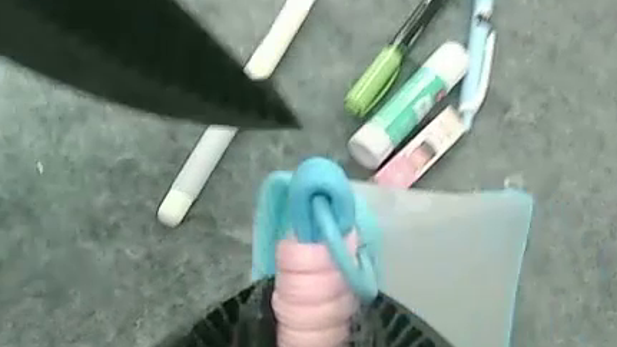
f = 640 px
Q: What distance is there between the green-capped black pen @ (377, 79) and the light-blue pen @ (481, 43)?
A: 7 cm.
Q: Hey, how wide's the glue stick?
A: 2 cm.
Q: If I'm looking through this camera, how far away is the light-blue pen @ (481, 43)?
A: 36 cm.
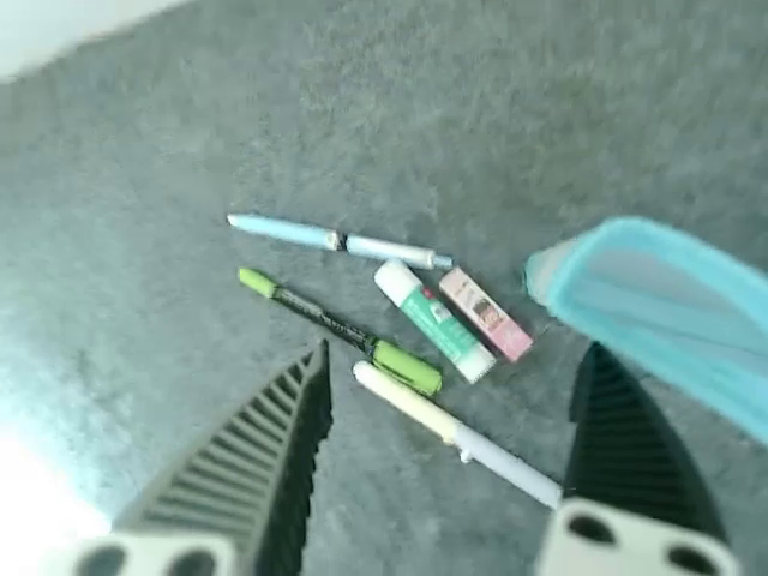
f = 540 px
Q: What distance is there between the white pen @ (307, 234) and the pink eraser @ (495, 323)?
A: 13 cm.
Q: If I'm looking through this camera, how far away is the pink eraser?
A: 29 cm.
